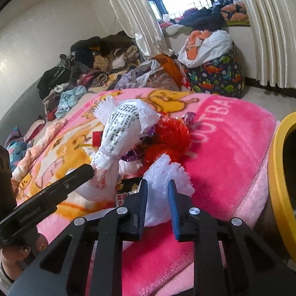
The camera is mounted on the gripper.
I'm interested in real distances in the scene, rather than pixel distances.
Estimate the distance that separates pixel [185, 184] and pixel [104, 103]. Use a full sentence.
The straight-line distance between pixel [185, 184] and pixel [104, 103] is 18.9 cm.
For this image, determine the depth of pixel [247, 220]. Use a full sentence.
Pixel [247, 220] appears at a camera distance of 12.5 cm.
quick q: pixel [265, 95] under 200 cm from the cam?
Yes.
